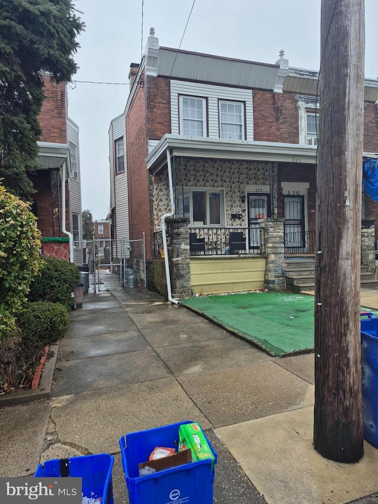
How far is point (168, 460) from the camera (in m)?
1.727
